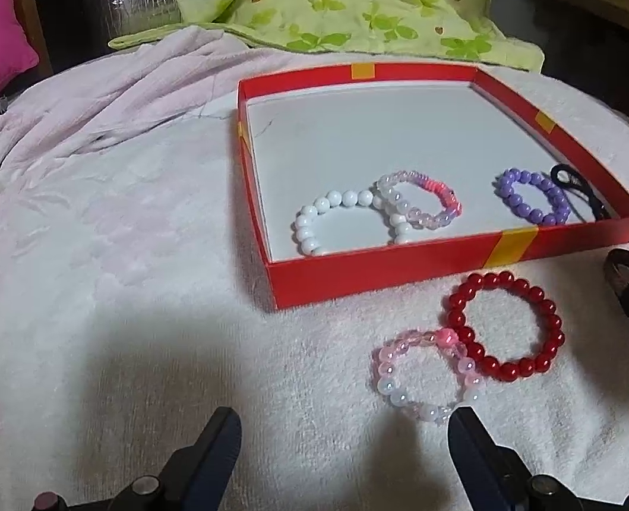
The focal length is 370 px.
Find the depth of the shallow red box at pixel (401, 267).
6.6 in
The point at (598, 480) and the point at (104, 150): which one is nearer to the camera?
The point at (598, 480)
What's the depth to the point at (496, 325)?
6.3 in
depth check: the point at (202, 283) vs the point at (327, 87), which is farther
The point at (327, 87)
